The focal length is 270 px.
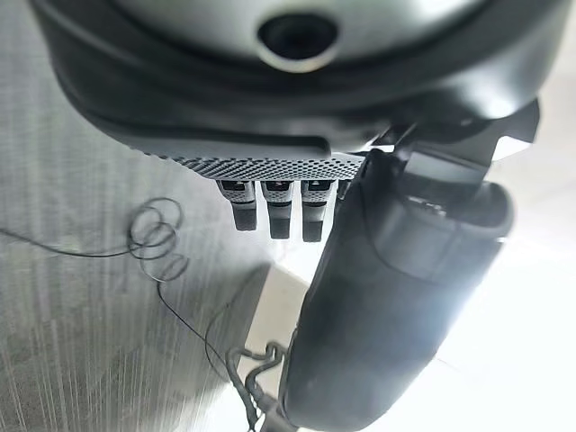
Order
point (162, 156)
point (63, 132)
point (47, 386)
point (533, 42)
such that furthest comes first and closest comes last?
point (47, 386) → point (63, 132) → point (162, 156) → point (533, 42)

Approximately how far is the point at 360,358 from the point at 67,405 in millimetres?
1257

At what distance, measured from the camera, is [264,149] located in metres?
0.061

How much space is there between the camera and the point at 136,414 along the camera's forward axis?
1.259 m

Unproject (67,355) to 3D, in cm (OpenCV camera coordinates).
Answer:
(-69.5, 38.6, 80.9)

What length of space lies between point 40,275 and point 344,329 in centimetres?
87.0

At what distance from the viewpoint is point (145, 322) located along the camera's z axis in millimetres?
1040

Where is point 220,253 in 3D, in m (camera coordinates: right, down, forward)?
(-0.378, 0.126, 1.285)

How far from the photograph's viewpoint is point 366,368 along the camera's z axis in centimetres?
6.5

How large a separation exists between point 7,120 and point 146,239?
1.501 ft

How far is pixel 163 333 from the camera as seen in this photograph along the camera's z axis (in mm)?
1167

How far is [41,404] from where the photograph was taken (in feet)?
2.607

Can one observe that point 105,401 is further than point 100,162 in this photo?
Yes

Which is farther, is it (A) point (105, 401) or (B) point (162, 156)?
(A) point (105, 401)

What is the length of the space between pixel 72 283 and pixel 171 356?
751 millimetres

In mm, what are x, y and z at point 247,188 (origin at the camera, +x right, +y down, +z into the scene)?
(-28, -20, 143)

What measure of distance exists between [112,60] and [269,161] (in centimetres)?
3.7

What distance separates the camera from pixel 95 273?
0.774 m

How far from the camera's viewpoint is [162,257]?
972 mm

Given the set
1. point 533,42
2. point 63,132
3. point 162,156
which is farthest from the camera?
point 63,132

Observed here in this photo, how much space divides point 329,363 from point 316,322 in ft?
0.033

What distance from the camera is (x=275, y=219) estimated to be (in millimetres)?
185
